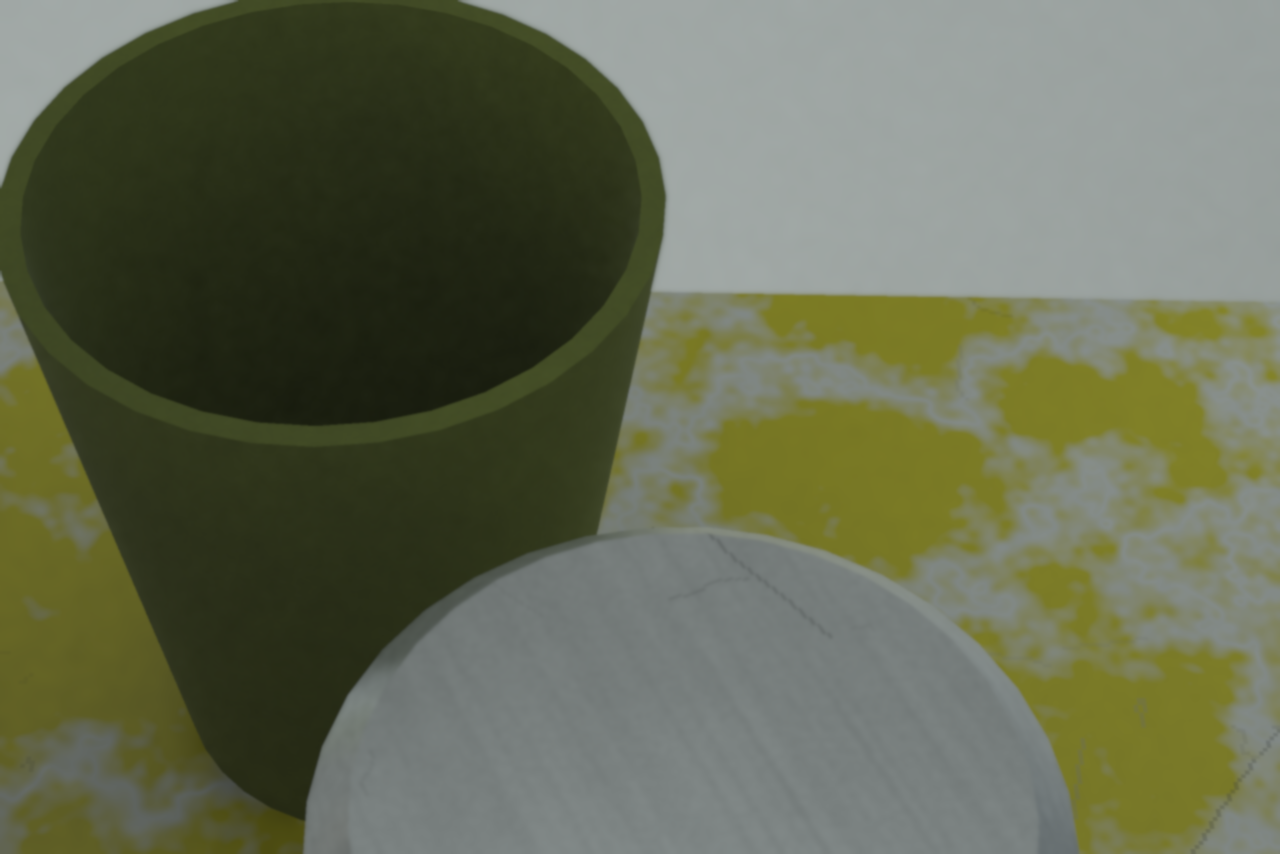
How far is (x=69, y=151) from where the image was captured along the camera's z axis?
11.88 inches

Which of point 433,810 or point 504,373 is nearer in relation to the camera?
point 433,810

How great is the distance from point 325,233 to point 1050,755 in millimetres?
159

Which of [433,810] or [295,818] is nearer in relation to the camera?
[433,810]

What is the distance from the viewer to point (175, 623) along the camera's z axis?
312 millimetres

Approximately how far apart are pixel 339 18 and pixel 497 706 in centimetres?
13.4

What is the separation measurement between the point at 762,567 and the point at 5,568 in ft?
0.612

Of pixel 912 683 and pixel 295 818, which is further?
pixel 295 818

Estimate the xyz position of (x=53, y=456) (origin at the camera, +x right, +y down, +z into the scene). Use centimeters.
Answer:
(-9.4, 0.5, 38.8)

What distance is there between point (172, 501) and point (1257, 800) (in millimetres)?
166

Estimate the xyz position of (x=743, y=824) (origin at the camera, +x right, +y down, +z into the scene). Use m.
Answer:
(0.009, 0.033, 0.203)

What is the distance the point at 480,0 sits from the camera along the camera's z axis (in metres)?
1.438

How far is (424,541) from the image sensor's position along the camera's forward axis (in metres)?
0.284

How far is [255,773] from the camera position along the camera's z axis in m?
0.338

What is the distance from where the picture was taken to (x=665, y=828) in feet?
0.665

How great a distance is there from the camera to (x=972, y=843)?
0.665 ft

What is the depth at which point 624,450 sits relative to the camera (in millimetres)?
392
